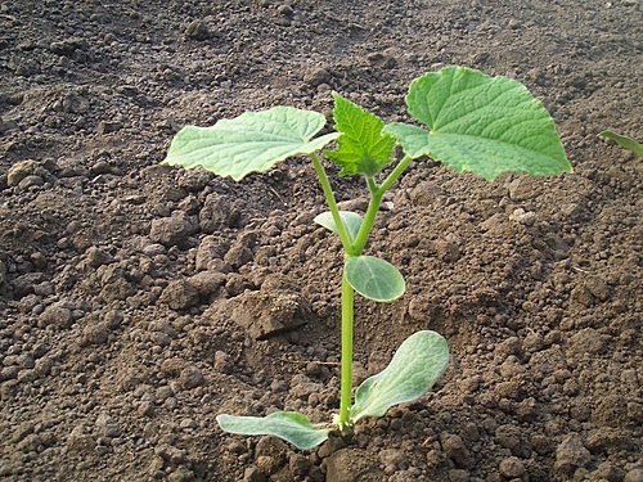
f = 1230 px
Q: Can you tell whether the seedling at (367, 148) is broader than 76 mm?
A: yep
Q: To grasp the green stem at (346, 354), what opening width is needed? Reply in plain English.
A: Maybe 4 mm.
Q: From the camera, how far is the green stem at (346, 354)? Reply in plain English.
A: I'd estimate 546 mm.
